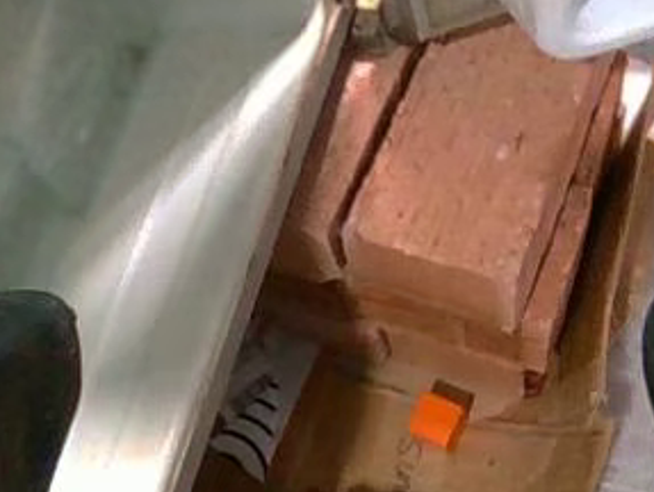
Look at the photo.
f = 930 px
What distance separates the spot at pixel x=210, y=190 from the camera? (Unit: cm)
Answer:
approximately 44.9 cm
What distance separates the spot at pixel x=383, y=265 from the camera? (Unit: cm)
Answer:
approximately 49.7 cm
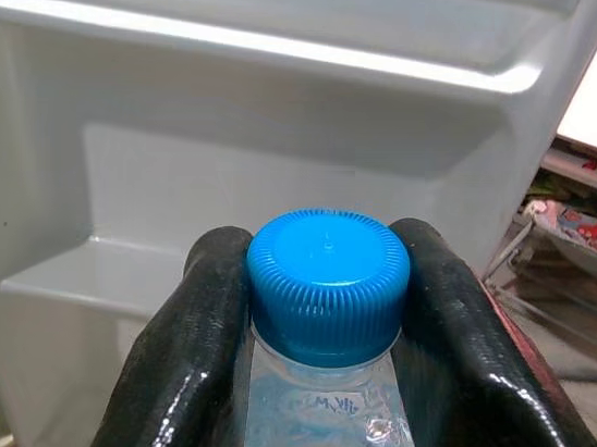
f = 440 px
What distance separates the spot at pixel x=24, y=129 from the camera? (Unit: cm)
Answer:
approximately 32.2 cm
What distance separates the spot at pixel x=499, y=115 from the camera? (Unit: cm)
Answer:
approximately 24.5 cm
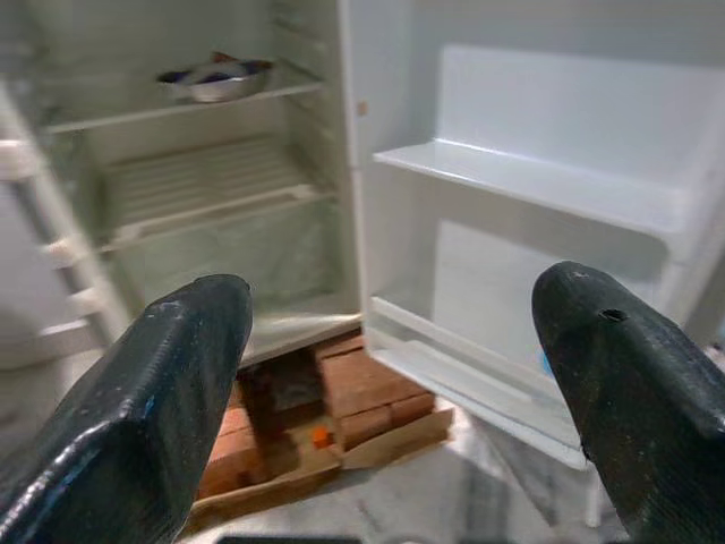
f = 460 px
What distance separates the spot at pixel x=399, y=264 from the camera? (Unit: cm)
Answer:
approximately 69.0 cm
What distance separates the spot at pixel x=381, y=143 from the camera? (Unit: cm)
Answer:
approximately 54.8 cm
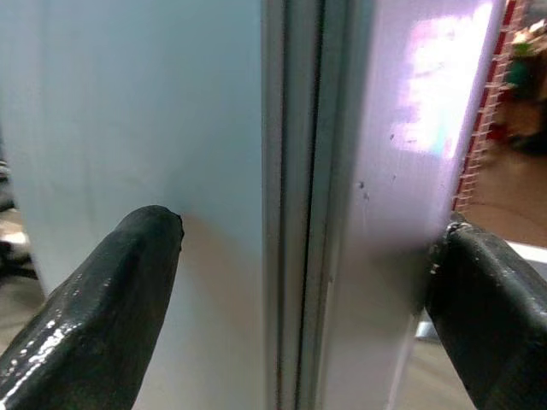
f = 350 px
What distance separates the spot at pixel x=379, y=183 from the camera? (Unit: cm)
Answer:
approximately 7.1 cm
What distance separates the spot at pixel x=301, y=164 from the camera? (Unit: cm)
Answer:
approximately 7.6 cm
